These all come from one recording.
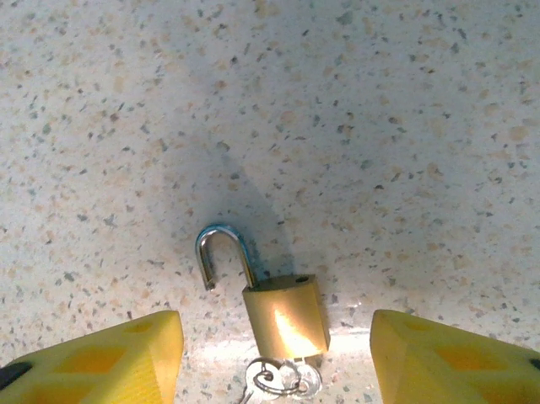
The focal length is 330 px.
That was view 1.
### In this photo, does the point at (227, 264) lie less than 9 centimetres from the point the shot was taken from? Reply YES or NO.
NO

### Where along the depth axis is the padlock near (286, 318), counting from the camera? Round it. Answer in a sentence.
Its depth is about 10 centimetres.

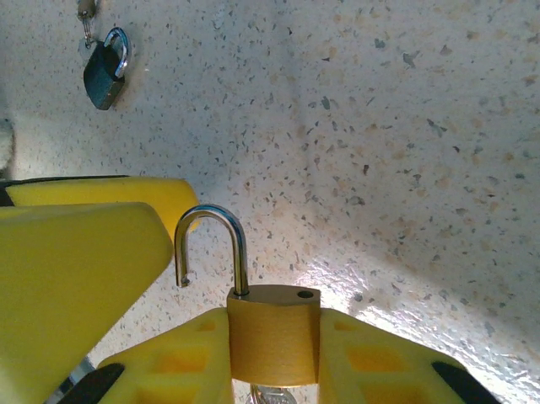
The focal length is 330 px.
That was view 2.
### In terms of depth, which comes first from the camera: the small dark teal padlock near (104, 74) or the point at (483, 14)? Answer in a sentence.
I'd say the point at (483, 14).

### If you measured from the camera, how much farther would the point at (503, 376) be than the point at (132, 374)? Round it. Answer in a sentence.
The point at (503, 376) is 4 centimetres farther back.

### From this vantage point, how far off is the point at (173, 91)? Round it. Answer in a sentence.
The point at (173, 91) sits about 18 centimetres away.

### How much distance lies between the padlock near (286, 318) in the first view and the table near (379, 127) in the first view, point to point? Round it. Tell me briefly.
7 centimetres or so.

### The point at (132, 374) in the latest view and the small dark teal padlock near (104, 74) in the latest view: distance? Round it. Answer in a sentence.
The distance is about 19 centimetres.

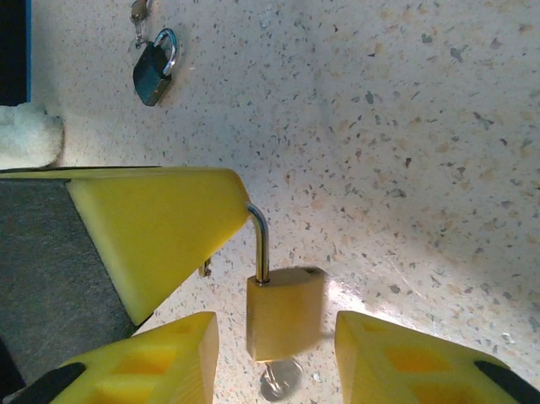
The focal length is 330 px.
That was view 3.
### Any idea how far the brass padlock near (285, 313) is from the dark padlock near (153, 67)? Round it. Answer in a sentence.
It comes to 19 centimetres.

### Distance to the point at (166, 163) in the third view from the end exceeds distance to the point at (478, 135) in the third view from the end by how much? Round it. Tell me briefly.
Roughly 2 centimetres farther from the camera.

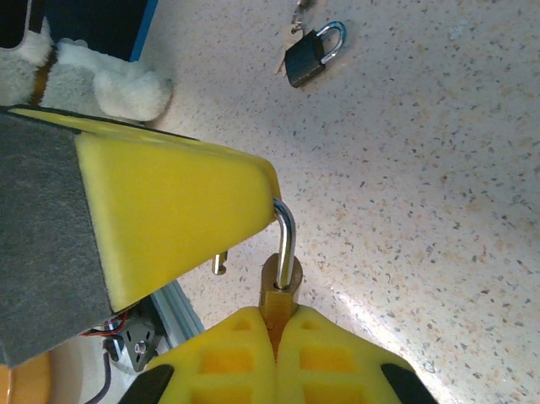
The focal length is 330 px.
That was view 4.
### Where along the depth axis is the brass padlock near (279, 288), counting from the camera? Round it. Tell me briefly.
Roughly 9 centimetres.

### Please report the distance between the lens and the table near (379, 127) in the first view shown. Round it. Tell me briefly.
Maybe 10 centimetres.

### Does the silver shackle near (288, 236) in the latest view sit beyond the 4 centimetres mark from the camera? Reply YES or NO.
YES

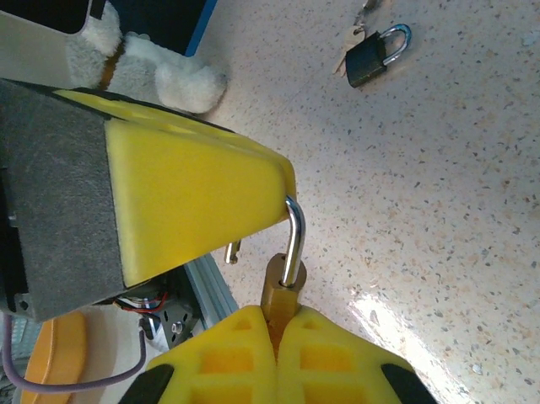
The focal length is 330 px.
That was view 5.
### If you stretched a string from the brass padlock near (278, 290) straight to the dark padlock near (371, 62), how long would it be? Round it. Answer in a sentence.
The distance is about 21 centimetres.

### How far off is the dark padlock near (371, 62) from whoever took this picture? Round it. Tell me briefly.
24 centimetres, roughly.

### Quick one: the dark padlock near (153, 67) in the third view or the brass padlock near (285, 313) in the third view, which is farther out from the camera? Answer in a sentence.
The dark padlock lies farther out.

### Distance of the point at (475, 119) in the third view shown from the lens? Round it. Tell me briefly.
Looks like 10 centimetres.

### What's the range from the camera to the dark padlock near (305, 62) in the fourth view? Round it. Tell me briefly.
About 23 centimetres from the camera.

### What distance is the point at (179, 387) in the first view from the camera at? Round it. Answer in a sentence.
It's 13 centimetres away.

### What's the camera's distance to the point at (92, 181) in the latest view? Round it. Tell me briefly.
7 centimetres or so.

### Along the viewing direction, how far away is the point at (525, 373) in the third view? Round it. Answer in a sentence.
The depth is 10 centimetres.

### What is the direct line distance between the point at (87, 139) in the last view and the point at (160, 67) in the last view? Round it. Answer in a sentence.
They're about 38 centimetres apart.

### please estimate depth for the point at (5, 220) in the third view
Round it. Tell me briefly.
Close to 7 centimetres.

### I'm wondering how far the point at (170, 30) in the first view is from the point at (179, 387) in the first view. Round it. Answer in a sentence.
They're about 13 centimetres apart.

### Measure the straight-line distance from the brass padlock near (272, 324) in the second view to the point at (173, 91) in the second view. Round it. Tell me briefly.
roughly 15 centimetres

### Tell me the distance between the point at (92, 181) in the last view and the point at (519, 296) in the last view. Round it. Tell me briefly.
Best guess: 19 centimetres.

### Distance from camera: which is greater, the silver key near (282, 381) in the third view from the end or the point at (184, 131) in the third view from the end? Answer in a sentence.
The point at (184, 131) in the third view from the end is the farther one.

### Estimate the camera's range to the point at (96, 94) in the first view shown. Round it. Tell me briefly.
Looks like 12 centimetres.

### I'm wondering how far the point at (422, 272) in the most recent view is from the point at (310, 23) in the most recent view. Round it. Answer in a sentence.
I'd say 25 centimetres.

